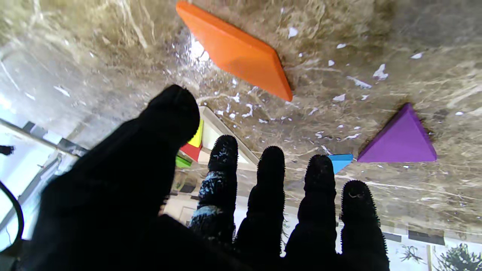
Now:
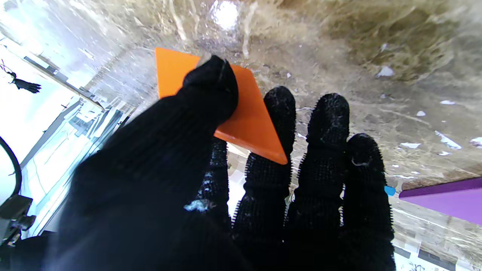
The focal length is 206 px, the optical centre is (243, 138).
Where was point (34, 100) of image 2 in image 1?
[7, 164]
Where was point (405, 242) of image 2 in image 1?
[394, 227]
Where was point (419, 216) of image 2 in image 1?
[385, 182]
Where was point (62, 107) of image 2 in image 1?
[39, 167]
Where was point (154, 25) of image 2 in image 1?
[119, 40]
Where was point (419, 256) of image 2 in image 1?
[409, 237]
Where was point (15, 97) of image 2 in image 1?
out of view
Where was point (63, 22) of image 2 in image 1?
[39, 60]
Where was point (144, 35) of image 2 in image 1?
[112, 53]
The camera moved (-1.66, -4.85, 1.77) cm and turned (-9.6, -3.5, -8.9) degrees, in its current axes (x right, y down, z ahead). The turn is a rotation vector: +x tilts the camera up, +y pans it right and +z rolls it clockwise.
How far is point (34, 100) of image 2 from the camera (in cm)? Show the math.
In image 1: (7, 164)
Lens distortion: too large to triangulate
Depth by eye ≈ 265.0 cm
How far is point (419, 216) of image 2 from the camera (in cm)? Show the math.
In image 1: (385, 182)
Lens distortion: small
With the camera's turn undone = (385, 182) rotated by (9.6, 3.5, 8.9) degrees = (393, 171)
Shift in y = 171 − 216 = -45 px
Pixels from centre = 171 − 138 = 33 px
Depth = (focal length × move down − pixels from centre × move ahead) / shift = (206 × (-4.85) − 33 × 1.77) / (-45) = (-999.1 − 58.41) / (-45) = -1057.51 / (-45) = 23.5 cm
